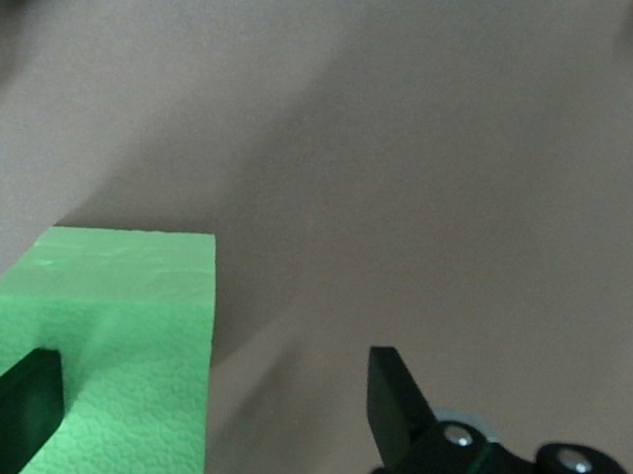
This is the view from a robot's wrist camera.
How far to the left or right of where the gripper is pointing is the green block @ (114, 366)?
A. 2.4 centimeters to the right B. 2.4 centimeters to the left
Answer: B.
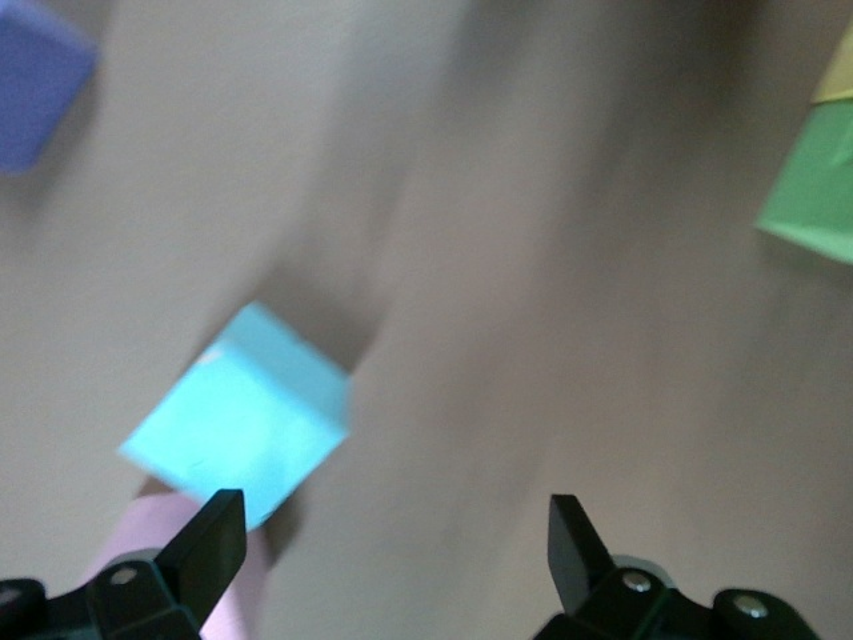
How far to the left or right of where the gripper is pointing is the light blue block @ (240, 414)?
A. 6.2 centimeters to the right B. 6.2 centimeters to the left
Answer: B.
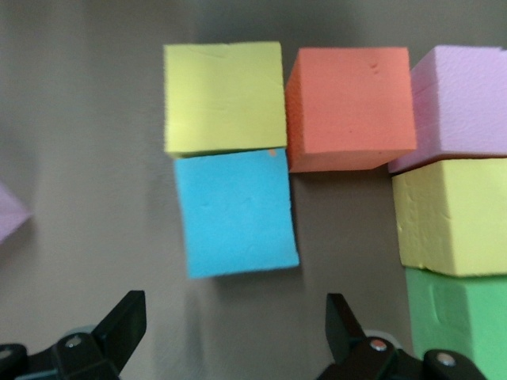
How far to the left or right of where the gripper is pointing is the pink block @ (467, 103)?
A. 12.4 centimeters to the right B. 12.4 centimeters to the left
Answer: A.
